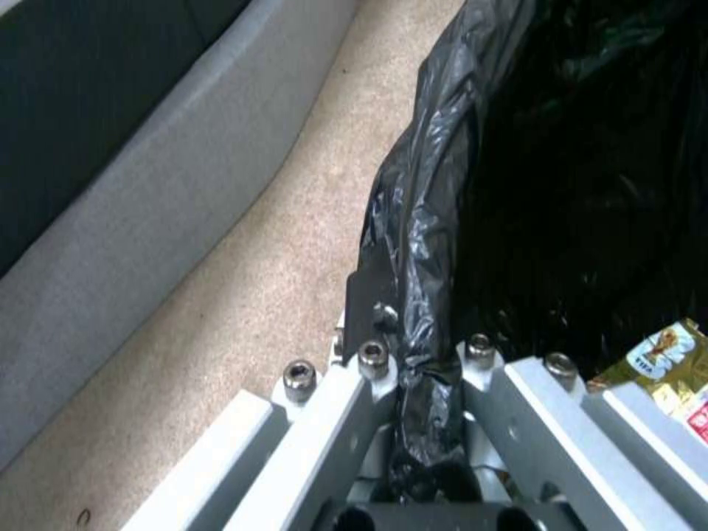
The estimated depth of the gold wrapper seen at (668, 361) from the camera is 190 mm.
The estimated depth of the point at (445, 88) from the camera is 110 mm.
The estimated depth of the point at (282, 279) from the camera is 525 mm.
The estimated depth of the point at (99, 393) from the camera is 498 mm.
